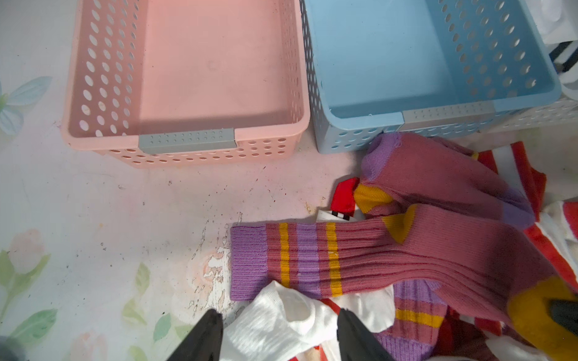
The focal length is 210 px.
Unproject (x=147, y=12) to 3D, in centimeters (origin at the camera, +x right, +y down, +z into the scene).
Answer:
(-20.4, -22.6, 30.4)

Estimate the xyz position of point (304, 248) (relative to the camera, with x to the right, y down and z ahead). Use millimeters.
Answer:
(15, 69, 217)

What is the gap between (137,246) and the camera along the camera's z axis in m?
0.224

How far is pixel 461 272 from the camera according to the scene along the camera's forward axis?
18.1 cm

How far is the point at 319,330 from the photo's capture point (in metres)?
0.178

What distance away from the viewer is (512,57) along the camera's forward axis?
0.744ft

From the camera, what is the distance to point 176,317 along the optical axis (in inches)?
8.15

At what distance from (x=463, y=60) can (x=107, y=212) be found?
1.520 ft

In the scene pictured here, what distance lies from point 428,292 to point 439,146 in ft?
0.439

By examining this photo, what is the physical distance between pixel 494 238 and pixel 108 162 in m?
0.399

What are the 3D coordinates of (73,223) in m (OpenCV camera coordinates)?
(-0.252, 0.047, 0.227)

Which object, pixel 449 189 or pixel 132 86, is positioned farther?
pixel 132 86

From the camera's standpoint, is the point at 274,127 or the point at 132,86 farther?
the point at 132,86

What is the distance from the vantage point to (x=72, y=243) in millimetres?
221

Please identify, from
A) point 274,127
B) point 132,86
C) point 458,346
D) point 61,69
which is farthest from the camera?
point 61,69

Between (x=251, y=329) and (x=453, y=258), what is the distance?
0.191m

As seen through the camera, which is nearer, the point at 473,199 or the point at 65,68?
the point at 473,199

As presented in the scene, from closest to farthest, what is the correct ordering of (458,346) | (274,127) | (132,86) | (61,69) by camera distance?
(274,127) → (458,346) → (132,86) → (61,69)

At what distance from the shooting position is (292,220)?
0.241m

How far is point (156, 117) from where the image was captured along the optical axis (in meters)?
0.263

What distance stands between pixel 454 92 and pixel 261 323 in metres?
0.348

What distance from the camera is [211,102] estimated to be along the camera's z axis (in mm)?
272

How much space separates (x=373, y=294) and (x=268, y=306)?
0.098 meters
